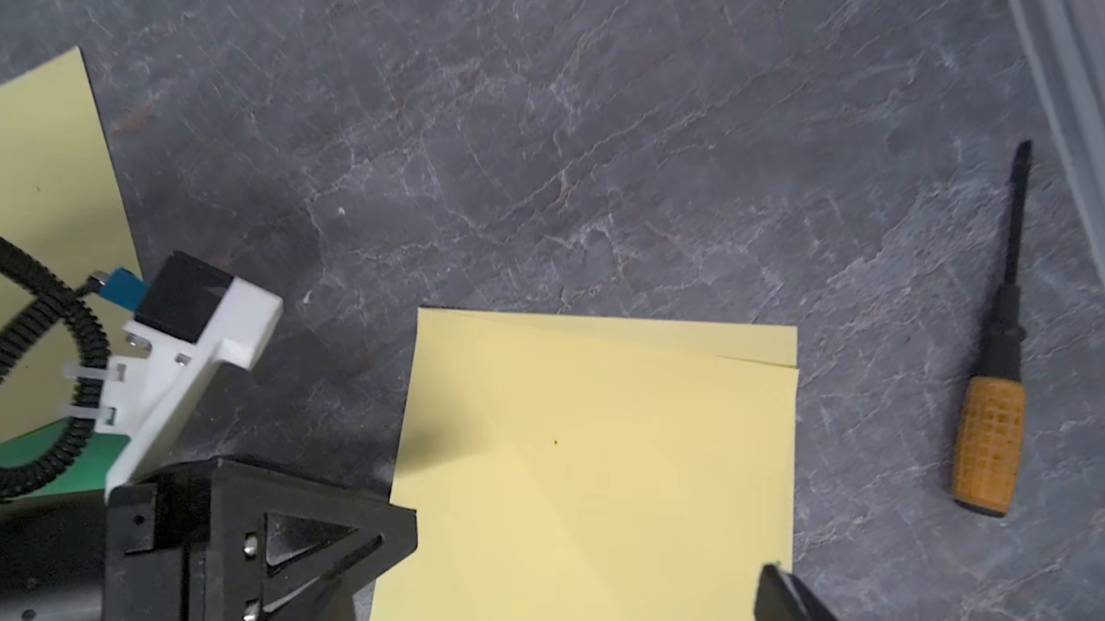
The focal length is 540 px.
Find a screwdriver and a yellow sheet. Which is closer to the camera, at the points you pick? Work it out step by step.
Screwdriver: pixel (989, 442), depth ~ 23.6 cm
Yellow sheet: pixel (595, 469), depth ~ 27.4 cm
Comparison: 23.6 < 27.4
Answer: screwdriver
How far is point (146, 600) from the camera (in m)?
0.177
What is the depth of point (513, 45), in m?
0.293
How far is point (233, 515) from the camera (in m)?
0.200
